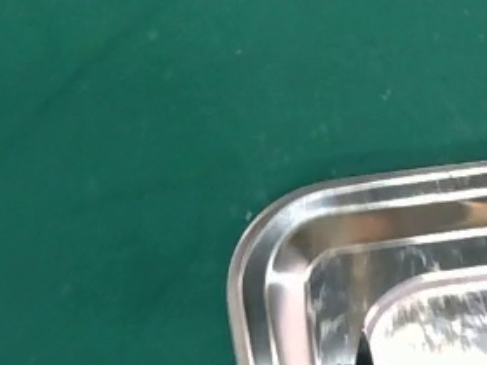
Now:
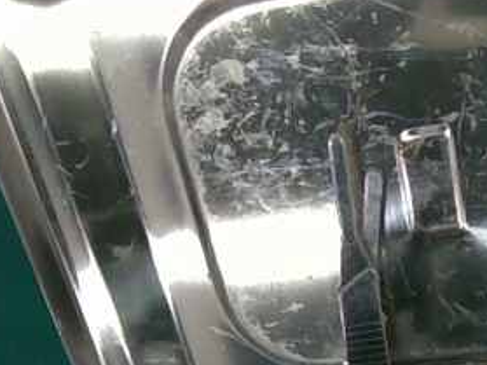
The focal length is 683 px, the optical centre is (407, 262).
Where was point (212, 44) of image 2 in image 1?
[402, 313]
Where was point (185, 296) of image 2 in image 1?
out of view
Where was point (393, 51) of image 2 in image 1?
out of view
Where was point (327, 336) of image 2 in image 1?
out of view
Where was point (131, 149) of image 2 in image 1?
out of view
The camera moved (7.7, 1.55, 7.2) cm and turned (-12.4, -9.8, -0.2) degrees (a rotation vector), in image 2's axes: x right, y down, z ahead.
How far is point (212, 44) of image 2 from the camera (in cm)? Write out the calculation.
In image 1: (402, 313)
Lens distortion: small
With the camera's turn undone = (402, 313) rotated by (12.4, 9.8, 0.2) degrees = (521, 164)
Parallax in x = 521 - 212 = 309 px
Pixels from centre = 521 - 407 = 114 px
Depth = (focal length * move right - pixels from centre * move ahead) / parallax = (683 * 7.7 - 114 * 7.2) / 309 = (5259.1 - 820.8) / 309 = 4438.3 / 309 = 14.4 cm
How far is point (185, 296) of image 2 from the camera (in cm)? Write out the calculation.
In image 1: out of view, so can't triangulate
Estimated depth ≈ 16.9 cm
